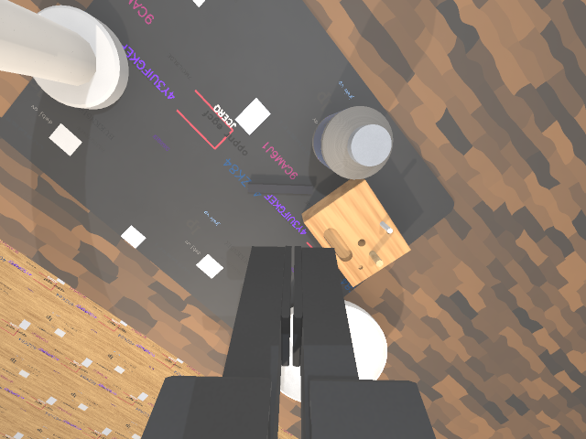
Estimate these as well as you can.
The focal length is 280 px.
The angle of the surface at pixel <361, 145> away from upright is 90°.
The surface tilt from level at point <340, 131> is 54°.
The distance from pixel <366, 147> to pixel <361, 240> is 155mm.
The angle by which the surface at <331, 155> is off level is 54°.
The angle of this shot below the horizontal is 73°.
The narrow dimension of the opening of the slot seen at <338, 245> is 16mm.
